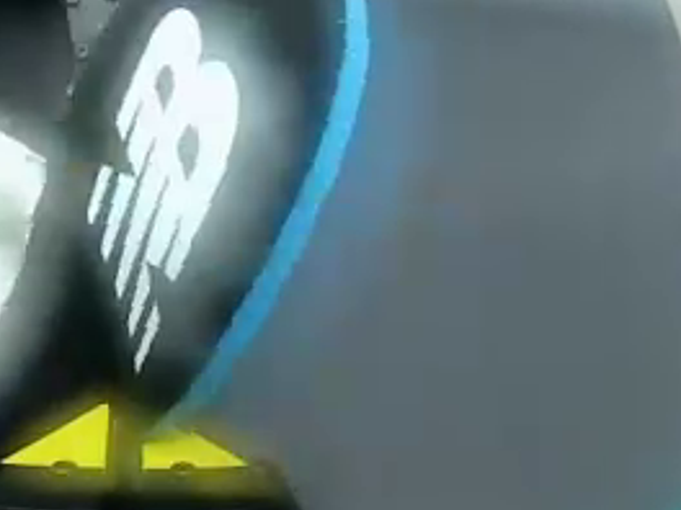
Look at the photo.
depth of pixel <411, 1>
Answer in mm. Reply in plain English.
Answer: Pixel <411, 1> is at a depth of 254mm.
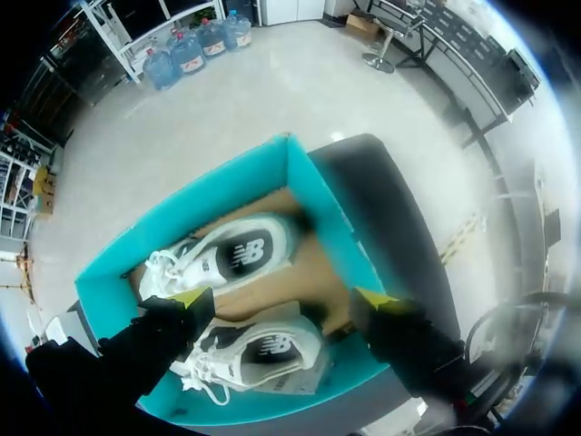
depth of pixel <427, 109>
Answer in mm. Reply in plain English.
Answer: Pixel <427, 109> is at a depth of 1278mm.
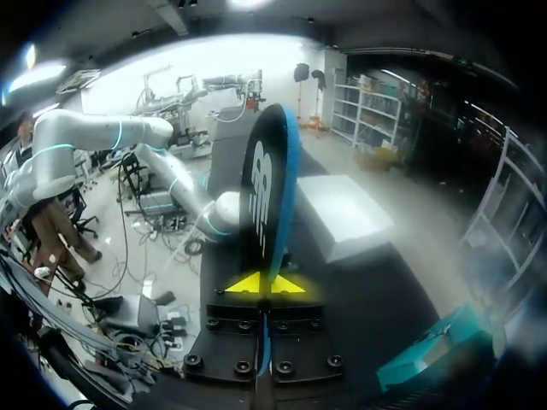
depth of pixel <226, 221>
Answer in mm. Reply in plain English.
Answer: Pixel <226, 221> is at a depth of 480mm.
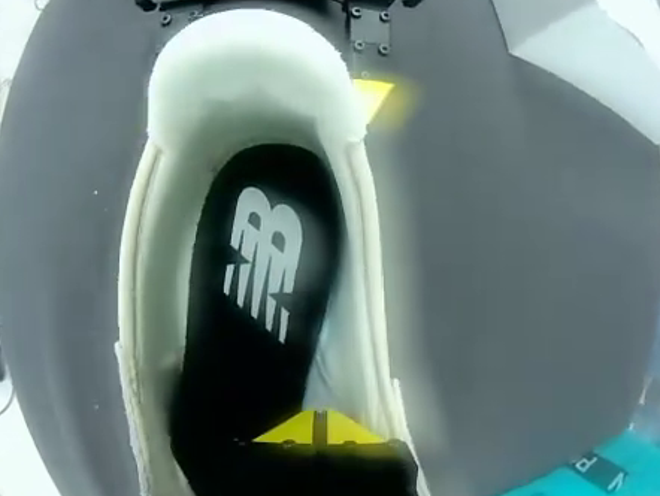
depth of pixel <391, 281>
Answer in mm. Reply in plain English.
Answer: Pixel <391, 281> is at a depth of 173mm.
